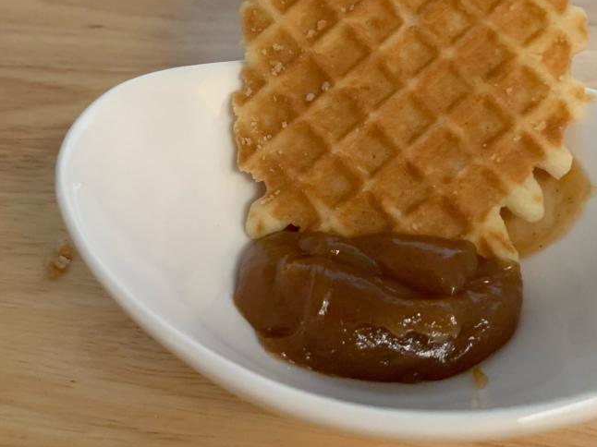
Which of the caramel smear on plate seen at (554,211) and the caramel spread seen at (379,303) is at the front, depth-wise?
caramel spread

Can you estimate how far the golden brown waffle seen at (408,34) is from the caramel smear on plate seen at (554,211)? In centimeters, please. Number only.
4.2

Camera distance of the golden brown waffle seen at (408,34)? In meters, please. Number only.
0.225

